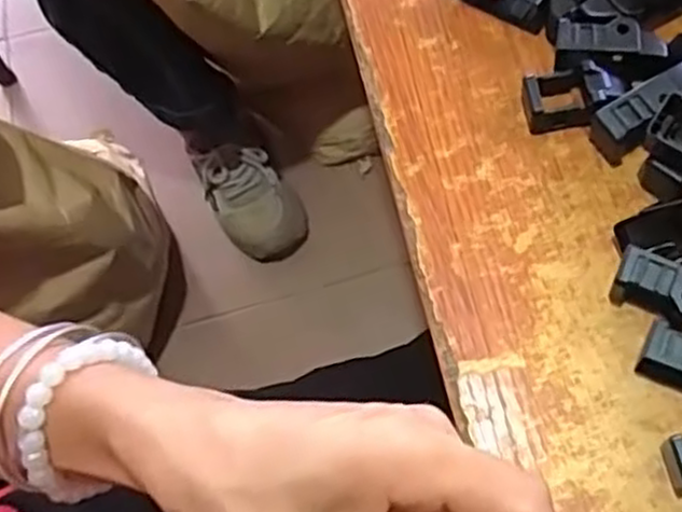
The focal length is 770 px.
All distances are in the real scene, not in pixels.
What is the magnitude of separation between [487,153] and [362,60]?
78 millimetres

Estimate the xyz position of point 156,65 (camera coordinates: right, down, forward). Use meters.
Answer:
(-0.173, -0.185, 0.780)

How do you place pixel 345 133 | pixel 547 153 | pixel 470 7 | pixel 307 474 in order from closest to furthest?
pixel 307 474
pixel 547 153
pixel 470 7
pixel 345 133

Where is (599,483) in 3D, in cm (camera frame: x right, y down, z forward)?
(9.8, 8.6, 28.4)

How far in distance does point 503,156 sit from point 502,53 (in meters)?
0.06

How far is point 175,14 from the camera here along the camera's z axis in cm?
69.0

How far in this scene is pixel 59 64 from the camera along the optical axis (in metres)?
1.19

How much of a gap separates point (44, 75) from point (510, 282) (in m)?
1.05

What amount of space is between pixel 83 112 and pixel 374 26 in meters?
0.96

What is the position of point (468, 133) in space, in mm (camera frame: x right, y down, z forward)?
(58, -56, 344)

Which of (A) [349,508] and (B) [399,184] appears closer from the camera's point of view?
(A) [349,508]

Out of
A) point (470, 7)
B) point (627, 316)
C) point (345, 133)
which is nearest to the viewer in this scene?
point (627, 316)

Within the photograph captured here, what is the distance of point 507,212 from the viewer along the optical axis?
32.8 cm

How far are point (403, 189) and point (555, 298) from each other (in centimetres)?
8.3

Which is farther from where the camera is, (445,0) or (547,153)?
(445,0)

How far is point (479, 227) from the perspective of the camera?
328 mm

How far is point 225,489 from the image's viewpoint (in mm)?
219

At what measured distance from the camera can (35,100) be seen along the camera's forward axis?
4.012 ft

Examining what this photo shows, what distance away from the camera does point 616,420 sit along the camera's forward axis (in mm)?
290

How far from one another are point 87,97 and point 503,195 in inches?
40.29

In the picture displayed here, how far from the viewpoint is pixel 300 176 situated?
1.03 m

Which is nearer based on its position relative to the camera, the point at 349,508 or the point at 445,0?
the point at 349,508

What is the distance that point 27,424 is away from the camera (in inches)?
10.87
